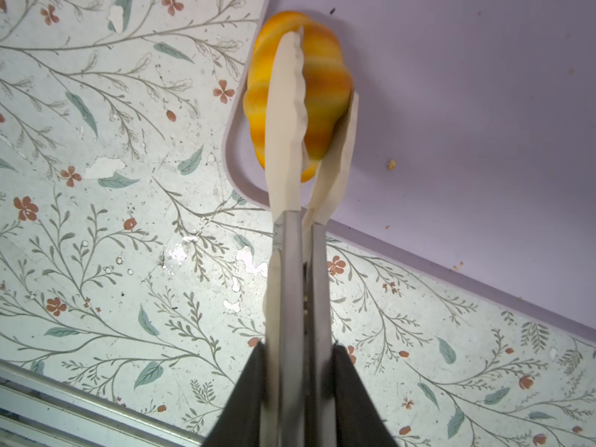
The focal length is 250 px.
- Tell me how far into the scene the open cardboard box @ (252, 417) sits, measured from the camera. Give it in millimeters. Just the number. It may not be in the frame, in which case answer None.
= None
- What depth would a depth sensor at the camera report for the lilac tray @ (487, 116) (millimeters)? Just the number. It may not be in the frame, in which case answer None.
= 171
